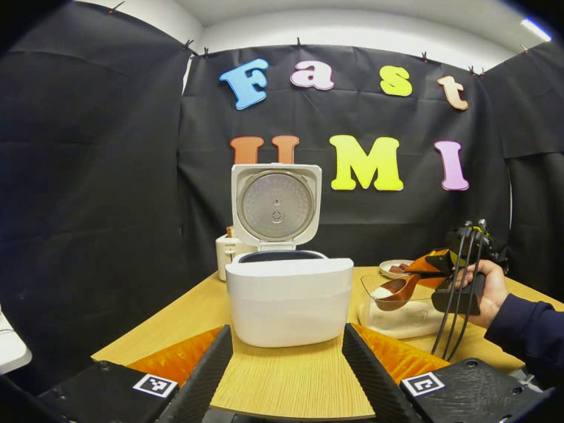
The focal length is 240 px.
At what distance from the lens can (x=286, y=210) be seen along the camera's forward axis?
60.7 cm

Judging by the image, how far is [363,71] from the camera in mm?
958

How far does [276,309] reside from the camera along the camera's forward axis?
33.9 cm

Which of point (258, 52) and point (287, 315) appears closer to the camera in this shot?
point (287, 315)

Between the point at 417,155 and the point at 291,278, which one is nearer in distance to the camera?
the point at 291,278

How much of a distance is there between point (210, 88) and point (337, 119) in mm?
675

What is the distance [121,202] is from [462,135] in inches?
61.06

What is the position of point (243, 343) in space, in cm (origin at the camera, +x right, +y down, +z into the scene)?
(-7.5, 27.6, 36.7)

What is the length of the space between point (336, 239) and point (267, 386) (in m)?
0.798

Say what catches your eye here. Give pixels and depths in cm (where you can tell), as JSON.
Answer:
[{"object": "clear rice container", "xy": [406, 315]}, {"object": "small white container", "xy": [225, 252], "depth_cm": 71.7}, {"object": "white rice cooker", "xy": [289, 299], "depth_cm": 34.1}]

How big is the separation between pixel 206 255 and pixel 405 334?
913 millimetres

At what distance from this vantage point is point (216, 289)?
66.2cm

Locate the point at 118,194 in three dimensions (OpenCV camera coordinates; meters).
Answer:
(-0.627, -0.085, 0.740)

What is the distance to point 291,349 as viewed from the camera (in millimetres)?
346

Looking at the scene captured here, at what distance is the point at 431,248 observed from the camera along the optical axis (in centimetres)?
90.6

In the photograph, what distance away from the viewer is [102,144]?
0.658m

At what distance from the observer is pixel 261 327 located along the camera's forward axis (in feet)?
1.115

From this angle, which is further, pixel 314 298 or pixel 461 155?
pixel 461 155
